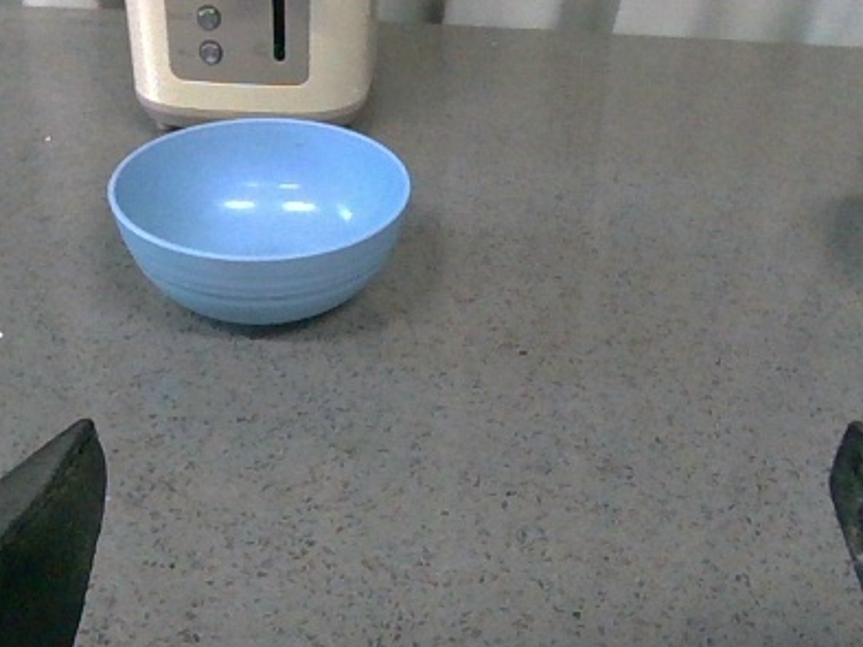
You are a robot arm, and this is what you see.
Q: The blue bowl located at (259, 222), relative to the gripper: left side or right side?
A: For the blue bowl located at (259, 222), it's left.
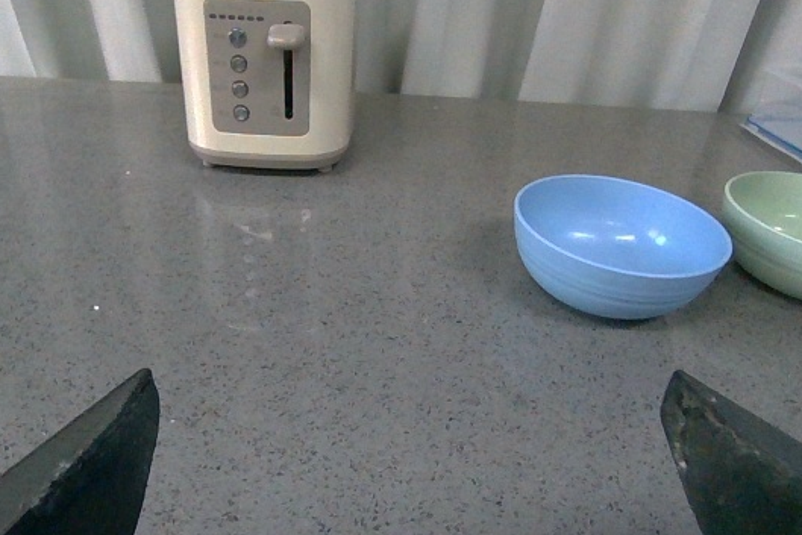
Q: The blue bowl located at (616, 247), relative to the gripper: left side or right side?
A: For the blue bowl located at (616, 247), it's right.
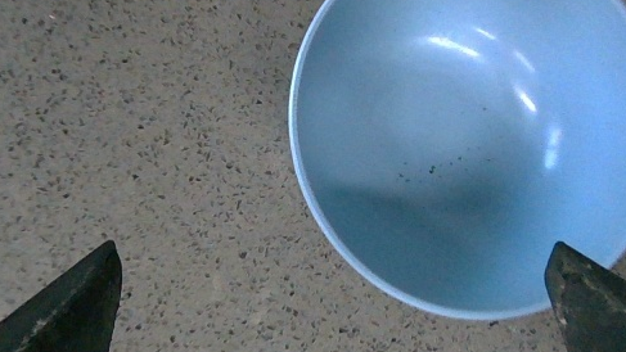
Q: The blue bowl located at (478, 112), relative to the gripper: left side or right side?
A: For the blue bowl located at (478, 112), it's right.
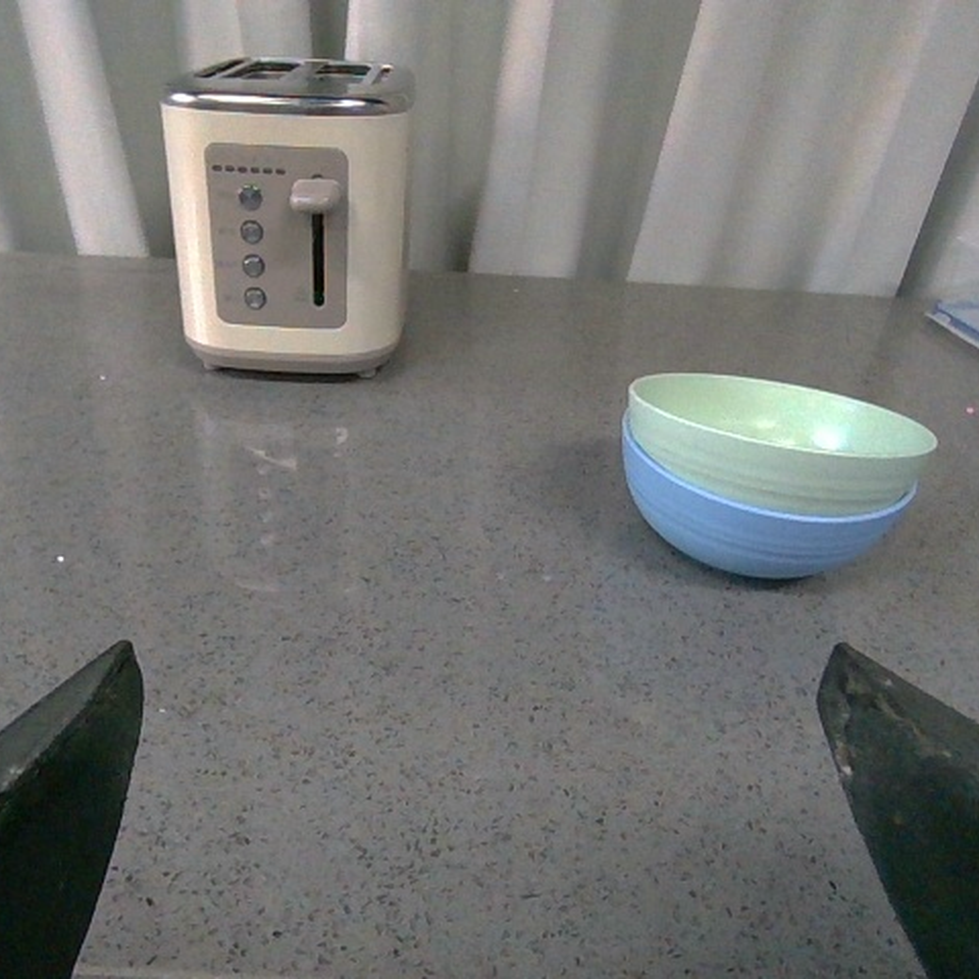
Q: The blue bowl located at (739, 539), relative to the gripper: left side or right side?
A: For the blue bowl located at (739, 539), it's right.
